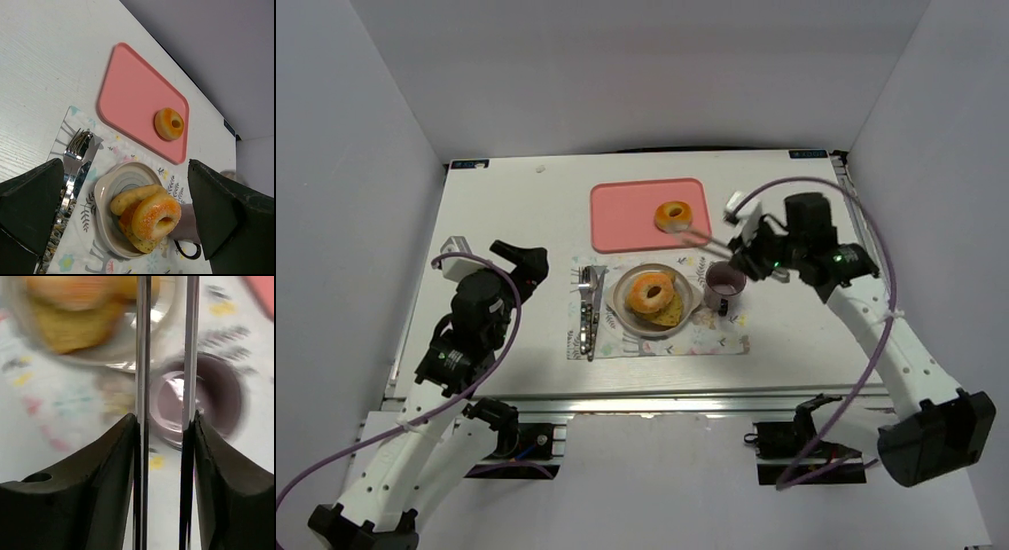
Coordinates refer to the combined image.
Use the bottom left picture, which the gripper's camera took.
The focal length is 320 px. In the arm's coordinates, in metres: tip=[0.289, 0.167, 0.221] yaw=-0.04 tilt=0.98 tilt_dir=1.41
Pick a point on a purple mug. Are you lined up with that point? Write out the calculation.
Purple mug: at (198, 398)
Where the gripper would land if lowered straight down: (141, 415)
Offset right in the picture ≈ 0.061 m
Offset up in the picture ≈ 0.019 m
Picture right, in the arm's axes = (cos(yaw), sin(yaw)) = (cos(-0.04), sin(-0.04)) = (0.999, -0.040)
Picture up, in the arm's axes = (-sin(yaw), cos(yaw)) = (0.040, 0.999)
Move = offset right × picture right + offset up × picture up = 0.061 × (0.999, -0.040) + 0.019 × (0.040, 0.999) = (0.062, 0.017) m
Target = tip + move = (0.289, 0.167) + (0.062, 0.017) = (0.351, 0.184) m
Length of the move = √(0.062² + 0.017²) = 0.064 m
Lined up (within 0.02 m)? 0.064 ≥ 0.02, so no
